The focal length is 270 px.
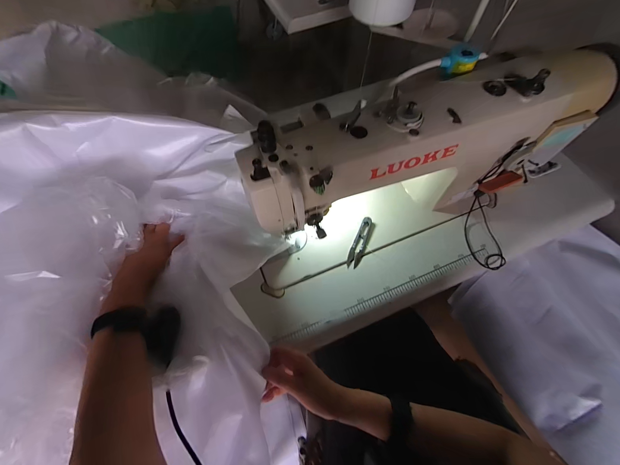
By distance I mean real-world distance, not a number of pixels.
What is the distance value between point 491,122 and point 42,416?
2.276 ft

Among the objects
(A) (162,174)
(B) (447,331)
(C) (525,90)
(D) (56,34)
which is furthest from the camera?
(D) (56,34)

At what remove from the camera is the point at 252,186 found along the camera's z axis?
294 millimetres

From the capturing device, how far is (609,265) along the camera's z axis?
69.8 cm

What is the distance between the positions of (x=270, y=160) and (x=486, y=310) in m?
0.70

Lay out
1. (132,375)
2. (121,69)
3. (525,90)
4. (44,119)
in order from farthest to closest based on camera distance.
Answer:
(121,69), (44,119), (525,90), (132,375)

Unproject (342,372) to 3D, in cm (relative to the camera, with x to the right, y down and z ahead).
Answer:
(8.7, 36.9, 70.0)

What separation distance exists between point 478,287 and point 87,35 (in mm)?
1651

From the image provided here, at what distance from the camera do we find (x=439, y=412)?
1.178ft

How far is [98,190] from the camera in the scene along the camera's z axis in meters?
0.39

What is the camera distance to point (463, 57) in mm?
375

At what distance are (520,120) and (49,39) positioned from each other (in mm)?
1401

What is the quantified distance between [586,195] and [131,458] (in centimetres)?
99.0

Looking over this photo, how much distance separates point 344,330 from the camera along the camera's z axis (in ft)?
1.43

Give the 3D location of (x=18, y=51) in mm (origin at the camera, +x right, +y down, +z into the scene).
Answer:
(-950, -590, 866)

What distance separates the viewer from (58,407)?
28.4cm

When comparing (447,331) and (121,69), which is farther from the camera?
(121,69)

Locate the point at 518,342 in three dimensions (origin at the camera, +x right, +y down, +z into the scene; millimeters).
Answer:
(506, 266, 644)

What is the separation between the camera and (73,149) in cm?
41.4

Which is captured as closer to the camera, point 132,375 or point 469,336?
point 132,375

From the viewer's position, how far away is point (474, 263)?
1.602 ft

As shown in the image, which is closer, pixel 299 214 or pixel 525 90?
pixel 299 214

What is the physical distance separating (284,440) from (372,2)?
1.16 m
